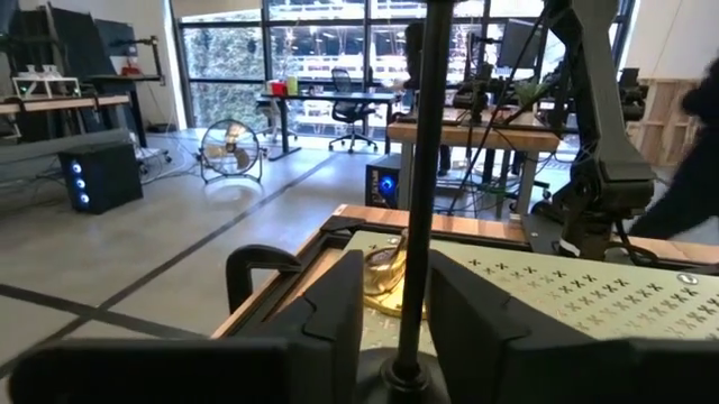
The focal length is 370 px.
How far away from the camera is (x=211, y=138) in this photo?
3997 mm

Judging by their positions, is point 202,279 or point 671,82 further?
point 671,82

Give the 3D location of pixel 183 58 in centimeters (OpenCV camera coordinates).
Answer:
(-246.7, -204.2, 499.8)

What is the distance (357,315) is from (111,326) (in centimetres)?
209.9

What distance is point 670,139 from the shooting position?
12.630ft

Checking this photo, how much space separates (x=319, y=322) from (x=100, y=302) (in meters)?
2.328

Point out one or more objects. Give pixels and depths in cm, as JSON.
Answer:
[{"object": "slim stem", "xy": [420, 166], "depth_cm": 8.2}]

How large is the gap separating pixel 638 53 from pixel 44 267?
5.237 metres

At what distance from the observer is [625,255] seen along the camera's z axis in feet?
1.652

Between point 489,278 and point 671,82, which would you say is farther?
point 671,82

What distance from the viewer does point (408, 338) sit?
97 millimetres

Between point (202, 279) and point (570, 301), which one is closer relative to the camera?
point (570, 301)

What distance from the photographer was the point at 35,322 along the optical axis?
173.4cm

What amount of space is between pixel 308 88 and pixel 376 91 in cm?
86.9

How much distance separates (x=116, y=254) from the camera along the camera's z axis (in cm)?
235.7

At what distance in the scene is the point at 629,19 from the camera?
349.5 cm

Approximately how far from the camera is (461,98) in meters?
1.927

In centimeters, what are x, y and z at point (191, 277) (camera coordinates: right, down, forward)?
(-99.0, 41.6, 210.6)
